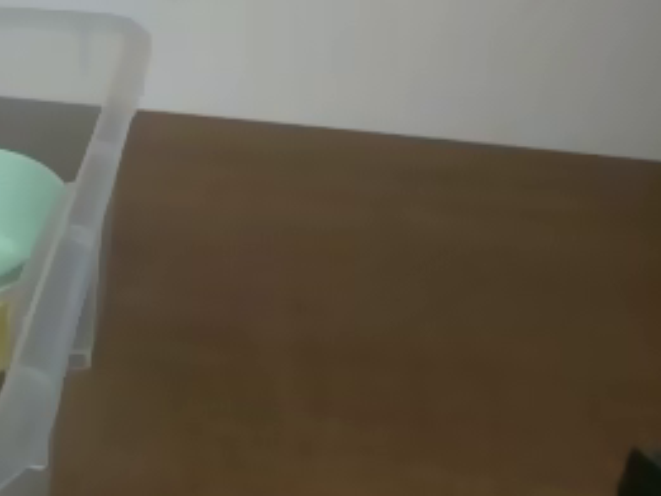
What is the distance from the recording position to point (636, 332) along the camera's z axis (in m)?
0.452

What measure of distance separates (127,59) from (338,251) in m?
0.189

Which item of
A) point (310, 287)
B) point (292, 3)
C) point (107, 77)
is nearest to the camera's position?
point (107, 77)

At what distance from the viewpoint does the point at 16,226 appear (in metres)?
0.373

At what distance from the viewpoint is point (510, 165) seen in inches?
23.94

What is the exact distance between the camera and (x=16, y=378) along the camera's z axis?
161mm

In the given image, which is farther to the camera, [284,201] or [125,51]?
[284,201]

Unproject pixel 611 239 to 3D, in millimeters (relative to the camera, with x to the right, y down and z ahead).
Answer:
(166, -6, 535)

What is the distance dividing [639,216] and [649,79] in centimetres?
11.8

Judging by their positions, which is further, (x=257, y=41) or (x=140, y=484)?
(x=257, y=41)

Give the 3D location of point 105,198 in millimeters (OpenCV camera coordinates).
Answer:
(-66, -14, 233)

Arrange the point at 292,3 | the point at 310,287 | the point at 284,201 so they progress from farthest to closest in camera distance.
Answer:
1. the point at 292,3
2. the point at 284,201
3. the point at 310,287

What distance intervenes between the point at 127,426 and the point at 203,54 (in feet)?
1.120

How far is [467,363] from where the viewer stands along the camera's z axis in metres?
0.407

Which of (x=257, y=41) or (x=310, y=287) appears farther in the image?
(x=257, y=41)

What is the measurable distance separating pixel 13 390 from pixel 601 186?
50.9cm

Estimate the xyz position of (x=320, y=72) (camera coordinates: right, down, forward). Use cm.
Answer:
(-0.9, -13.0, 60.8)

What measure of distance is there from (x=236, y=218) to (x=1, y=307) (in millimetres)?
208

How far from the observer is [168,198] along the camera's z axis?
1.644 feet

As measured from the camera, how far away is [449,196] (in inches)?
21.76

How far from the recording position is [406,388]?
1.263ft

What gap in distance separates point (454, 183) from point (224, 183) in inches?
6.15

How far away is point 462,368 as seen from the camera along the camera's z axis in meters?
0.404
